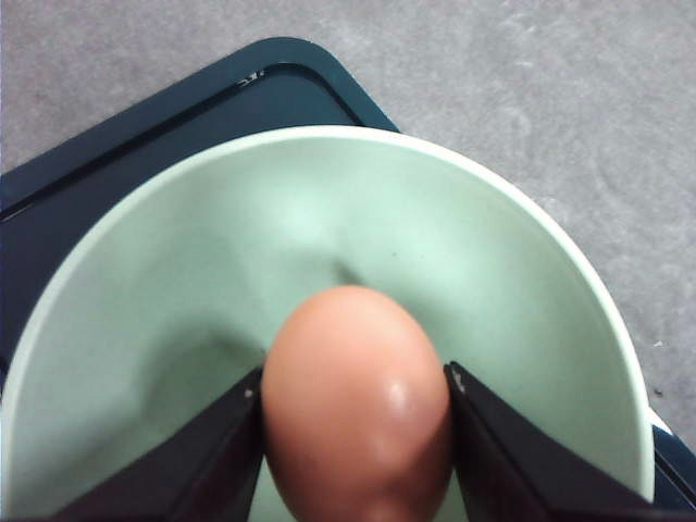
Prompt: What is the distance between the camera and pixel x=533, y=468 in cm? Answer in JSON.
Response: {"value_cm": 8.0}

Prompt: More than 40 cm between the camera and pixel x=131, y=128? Answer in JSON.
Response: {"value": false}

Prompt: Let me know the depth of pixel x=2, y=308. Use cm. Answer in JSON.
Response: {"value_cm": 15.7}

